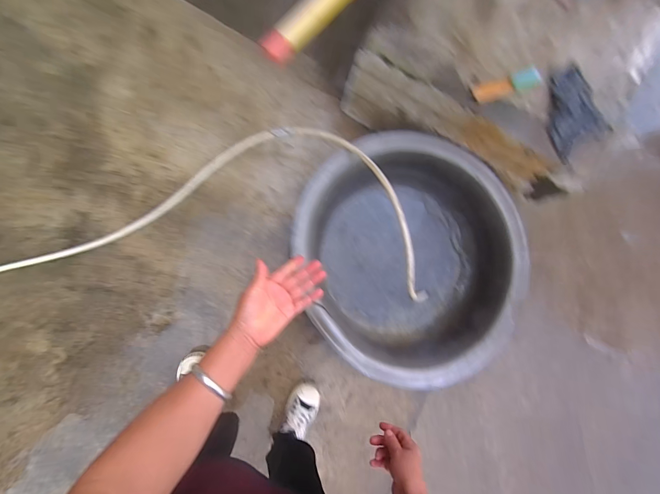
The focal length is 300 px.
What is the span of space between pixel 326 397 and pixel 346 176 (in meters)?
0.796

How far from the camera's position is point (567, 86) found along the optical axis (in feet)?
2.899

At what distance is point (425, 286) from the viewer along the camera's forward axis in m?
1.195

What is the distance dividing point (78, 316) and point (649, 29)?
2.064m

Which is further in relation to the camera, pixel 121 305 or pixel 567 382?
pixel 567 382

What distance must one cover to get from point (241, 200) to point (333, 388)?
0.755 m

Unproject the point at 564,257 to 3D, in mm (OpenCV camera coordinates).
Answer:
(995, 45, 1280)

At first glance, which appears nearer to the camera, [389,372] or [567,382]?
[389,372]

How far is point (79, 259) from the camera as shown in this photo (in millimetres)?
958

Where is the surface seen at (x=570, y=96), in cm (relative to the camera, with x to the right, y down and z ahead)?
(70.1, -44.0, 88.0)

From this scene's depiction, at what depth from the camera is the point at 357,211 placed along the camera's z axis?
1119 mm

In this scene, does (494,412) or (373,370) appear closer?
(373,370)

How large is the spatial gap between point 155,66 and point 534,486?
6.958 feet

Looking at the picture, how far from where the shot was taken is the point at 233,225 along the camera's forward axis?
41.75 inches

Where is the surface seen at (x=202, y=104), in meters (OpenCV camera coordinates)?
(-0.454, -0.508, 1.075)

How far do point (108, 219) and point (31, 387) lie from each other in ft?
1.850

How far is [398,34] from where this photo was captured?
846mm

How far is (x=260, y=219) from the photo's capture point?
1.074m

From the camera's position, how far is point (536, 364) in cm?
127.6

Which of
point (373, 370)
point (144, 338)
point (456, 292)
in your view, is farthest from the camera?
point (456, 292)

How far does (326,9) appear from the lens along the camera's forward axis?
424 mm

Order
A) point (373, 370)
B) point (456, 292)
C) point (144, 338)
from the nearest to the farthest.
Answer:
point (373, 370) → point (144, 338) → point (456, 292)

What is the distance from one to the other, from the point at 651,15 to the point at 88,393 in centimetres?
221.2
